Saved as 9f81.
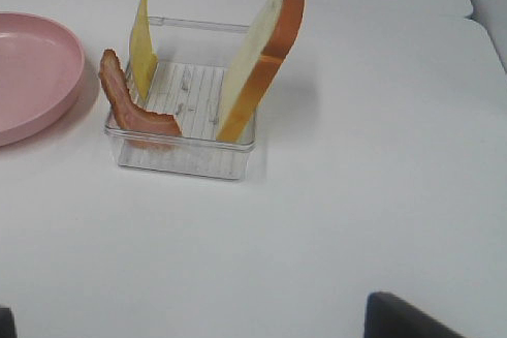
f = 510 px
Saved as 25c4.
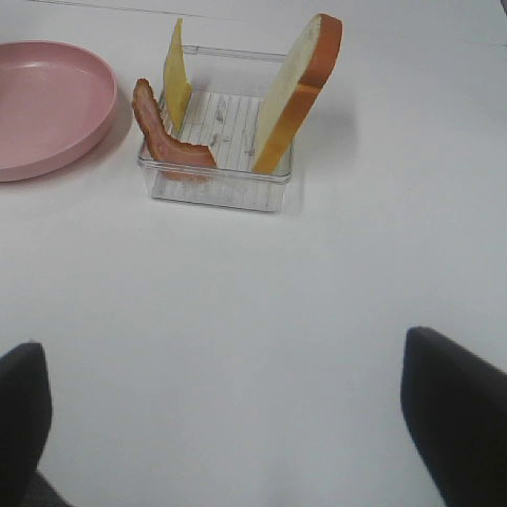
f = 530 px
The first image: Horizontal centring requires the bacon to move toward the right.
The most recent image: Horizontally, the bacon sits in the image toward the left.
